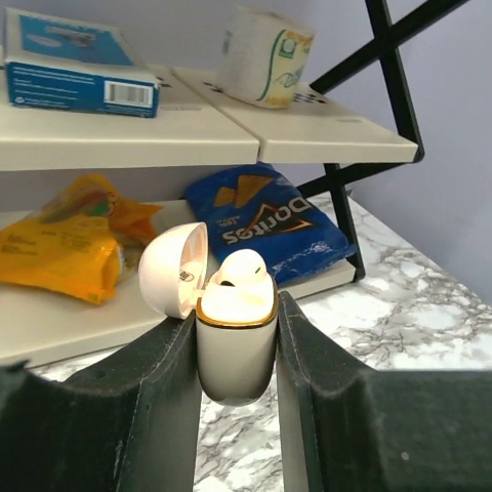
The earbud at (245, 267) is approximately 1.5 cm in width.
As for the earbud at (245, 267) and the cream charging case at (236, 351), the farther away is the earbud.
The cream charging case at (236, 351) lies at a distance from the earbud at (245, 267) of about 3.4 cm.
